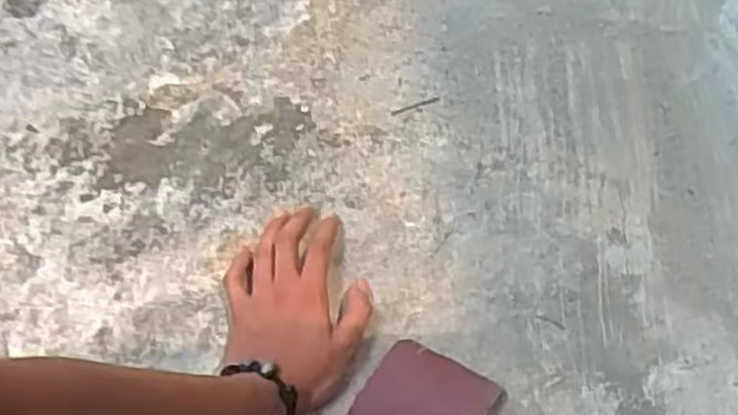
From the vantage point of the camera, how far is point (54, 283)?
0.773m

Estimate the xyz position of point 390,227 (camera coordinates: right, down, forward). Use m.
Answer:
(0.022, 0.019, 0.734)

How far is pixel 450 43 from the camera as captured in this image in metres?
0.820

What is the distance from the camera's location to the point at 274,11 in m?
0.876

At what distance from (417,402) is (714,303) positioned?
0.265 metres

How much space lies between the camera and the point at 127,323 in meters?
0.735

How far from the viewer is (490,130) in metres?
0.769

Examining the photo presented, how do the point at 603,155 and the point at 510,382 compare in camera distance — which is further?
the point at 603,155

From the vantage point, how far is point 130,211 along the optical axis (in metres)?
0.791

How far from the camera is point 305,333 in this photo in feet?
2.279

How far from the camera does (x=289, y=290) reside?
72.0 centimetres

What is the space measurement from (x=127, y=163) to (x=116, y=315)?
0.490 ft

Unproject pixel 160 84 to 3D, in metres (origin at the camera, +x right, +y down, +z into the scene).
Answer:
(-0.193, -0.116, 0.858)

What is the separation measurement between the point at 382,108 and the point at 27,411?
0.451 metres

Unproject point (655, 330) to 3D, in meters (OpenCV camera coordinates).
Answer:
(0.240, 0.103, 0.638)

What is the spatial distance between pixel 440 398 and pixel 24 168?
0.456m

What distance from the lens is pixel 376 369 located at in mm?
658

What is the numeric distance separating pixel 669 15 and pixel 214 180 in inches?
18.69

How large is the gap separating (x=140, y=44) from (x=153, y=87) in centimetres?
5.6

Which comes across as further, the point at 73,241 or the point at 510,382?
the point at 73,241
